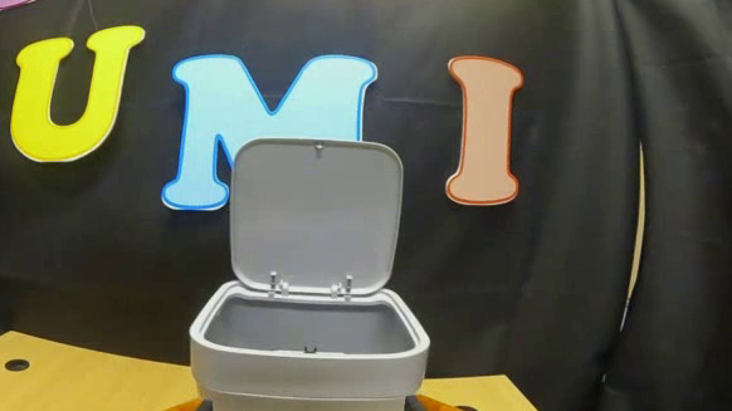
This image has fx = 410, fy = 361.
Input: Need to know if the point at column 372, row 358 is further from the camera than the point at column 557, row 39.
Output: nope
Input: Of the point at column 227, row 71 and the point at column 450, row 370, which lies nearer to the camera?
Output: point at column 227, row 71
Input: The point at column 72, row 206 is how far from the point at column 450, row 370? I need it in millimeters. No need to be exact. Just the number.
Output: 820
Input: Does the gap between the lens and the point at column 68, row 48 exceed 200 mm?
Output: yep
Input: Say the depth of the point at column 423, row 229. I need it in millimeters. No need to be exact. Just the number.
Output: 673
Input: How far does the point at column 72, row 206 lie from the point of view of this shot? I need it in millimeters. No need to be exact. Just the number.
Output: 577
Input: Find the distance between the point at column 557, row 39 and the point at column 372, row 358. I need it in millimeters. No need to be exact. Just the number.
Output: 773
